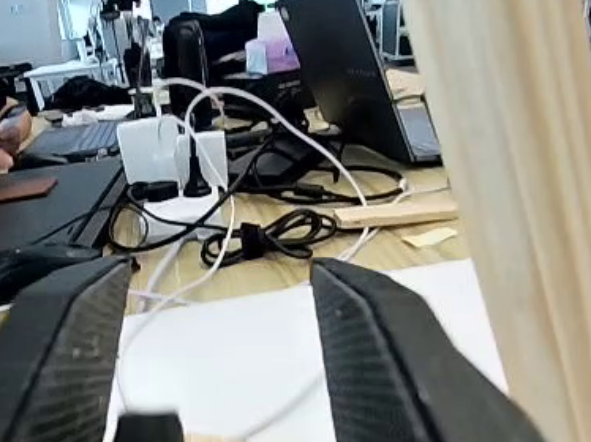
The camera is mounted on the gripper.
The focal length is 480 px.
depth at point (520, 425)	2.3 in
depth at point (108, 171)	27.3 in
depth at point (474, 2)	4.6 in
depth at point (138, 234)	19.9 in
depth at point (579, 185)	4.9 in
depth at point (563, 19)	4.5 in
